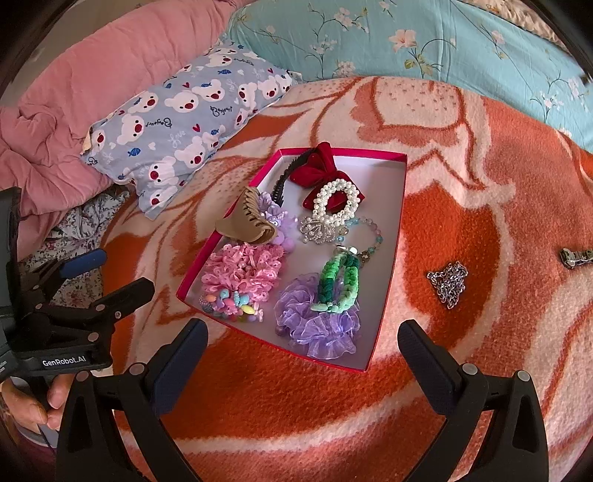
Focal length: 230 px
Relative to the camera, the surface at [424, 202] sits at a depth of 26.3 cm.
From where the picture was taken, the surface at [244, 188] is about 36.4 cm away.
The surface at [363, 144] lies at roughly 35.4 cm from the camera.
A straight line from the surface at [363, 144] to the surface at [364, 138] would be 1.8 cm long.
